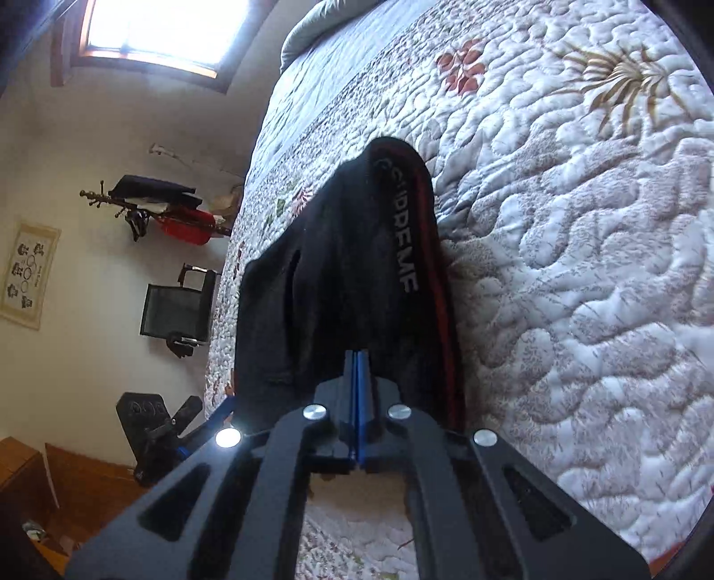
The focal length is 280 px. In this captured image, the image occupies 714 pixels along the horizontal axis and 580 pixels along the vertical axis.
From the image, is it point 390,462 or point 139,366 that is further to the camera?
point 139,366

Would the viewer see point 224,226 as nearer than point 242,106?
No

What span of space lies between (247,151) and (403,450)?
274.2 cm

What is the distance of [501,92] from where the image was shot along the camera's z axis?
0.150 m

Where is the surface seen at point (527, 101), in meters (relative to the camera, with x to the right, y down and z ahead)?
(0.119, -0.135, 0.129)

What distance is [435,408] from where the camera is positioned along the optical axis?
0.127 meters

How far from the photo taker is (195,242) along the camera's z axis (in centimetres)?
198.7

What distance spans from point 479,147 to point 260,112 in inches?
90.59

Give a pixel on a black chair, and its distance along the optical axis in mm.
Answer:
(179, 312), 1863 mm

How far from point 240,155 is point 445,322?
108.38 inches

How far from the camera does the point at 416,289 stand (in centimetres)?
13.9

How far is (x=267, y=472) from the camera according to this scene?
0.054 meters

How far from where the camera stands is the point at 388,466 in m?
0.066

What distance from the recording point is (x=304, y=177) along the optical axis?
0.453 m

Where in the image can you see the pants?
(330,268)

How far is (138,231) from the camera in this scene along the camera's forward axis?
1.705m

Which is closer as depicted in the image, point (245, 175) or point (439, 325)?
point (439, 325)

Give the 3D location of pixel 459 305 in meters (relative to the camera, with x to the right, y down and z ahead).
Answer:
(0.060, 0.007, 0.155)

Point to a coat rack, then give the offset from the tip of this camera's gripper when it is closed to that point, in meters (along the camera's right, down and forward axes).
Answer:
[156, 210], offset (-1.531, -0.666, 1.459)

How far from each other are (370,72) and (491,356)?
0.486m
